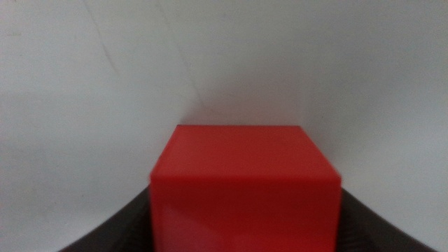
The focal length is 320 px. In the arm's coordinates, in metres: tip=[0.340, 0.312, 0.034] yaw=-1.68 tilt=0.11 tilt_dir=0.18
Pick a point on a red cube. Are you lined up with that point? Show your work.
Red cube: pixel (244, 183)
Where the gripper would land: (240, 186)
Error right in the image ≈ -0.001 m
Error up in the image ≈ 0.023 m
Image right, in the arm's axes = (cos(yaw), sin(yaw)) = (cos(-1.68), sin(-1.68)) = (-0.109, -0.994)
Image up, in the arm's axes = (-sin(yaw), cos(yaw)) = (0.994, -0.109)
Move = error right · image right + error up · image up = -0.001 · (-0.109, -0.994) + 0.023 · (0.994, -0.109) = (0.023, -0.002) m
Target = tip + move = (0.340, 0.312) + (0.023, -0.002) = (0.363, 0.310) m
Length of the move = √(0.023² + (-0.002)²) = 0.023 m
Lined up (within 0.02 m)? 0.023 ≥ 0.02, so no
